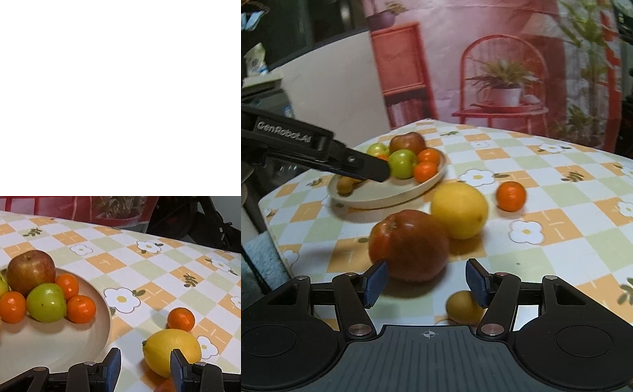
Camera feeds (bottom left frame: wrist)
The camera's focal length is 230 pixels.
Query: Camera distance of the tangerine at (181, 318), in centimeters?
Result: Approx. 28.7 centimeters
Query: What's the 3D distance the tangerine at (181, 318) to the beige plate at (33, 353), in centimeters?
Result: Approx. 18.6 centimeters
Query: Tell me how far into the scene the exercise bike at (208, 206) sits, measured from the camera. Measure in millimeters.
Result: Approx. 1219 millimeters
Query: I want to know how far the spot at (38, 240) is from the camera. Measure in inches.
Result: Approx. 16.8 inches
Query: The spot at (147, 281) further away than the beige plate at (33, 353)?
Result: Yes
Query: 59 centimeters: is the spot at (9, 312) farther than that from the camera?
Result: No
